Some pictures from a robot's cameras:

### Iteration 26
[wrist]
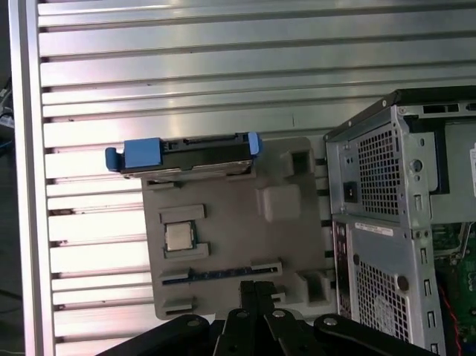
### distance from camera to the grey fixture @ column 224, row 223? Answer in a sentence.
From the viewpoint of this photo, the grey fixture @ column 224, row 223 is 36.8 centimeters away.

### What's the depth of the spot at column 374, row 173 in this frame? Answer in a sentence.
Looking through the camera, the spot at column 374, row 173 is about 28.2 centimeters away.

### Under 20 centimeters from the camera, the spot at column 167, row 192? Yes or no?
No.

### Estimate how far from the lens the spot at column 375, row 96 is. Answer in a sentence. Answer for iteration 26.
Looking through the camera, the spot at column 375, row 96 is about 38.7 centimeters away.


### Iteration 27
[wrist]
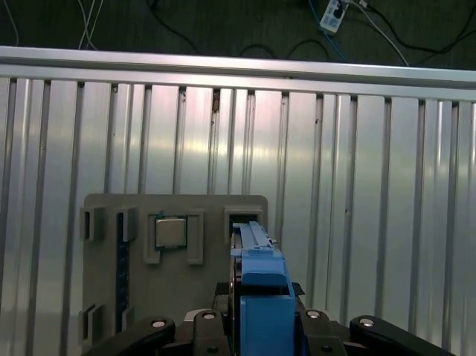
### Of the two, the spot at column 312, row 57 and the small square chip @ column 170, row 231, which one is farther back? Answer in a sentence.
Depth comparison of the spot at column 312, row 57 and the small square chip @ column 170, row 231: the farther is the spot at column 312, row 57.

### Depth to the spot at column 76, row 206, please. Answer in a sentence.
The spot at column 76, row 206 lies at roughly 34.0 centimeters from the camera.

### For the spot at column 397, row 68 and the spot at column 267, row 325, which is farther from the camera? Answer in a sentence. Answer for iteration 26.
In terms of distance to the camera, between the spot at column 397, row 68 and the spot at column 267, row 325 the larger belongs to the spot at column 397, row 68.

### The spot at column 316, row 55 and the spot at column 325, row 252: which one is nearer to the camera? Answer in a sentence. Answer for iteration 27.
Between the spot at column 325, row 252 and the spot at column 316, row 55, the nearer to the camera turns out to be the spot at column 325, row 252.

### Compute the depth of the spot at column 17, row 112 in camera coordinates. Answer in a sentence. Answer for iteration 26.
The spot at column 17, row 112 lies at roughly 37.5 centimeters from the camera.

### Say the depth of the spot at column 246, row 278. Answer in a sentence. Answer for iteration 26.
In camera coordinates, the spot at column 246, row 278 has a depth of 36.2 centimeters.

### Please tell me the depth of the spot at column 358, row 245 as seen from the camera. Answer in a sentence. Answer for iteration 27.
Measured from the camera, the spot at column 358, row 245 is 33.6 centimeters away.

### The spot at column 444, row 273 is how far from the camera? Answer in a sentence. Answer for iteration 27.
The z-distance from the camera to the spot at column 444, row 273 is 33.5 centimeters.

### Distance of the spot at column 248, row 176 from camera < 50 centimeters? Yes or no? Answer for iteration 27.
Yes.

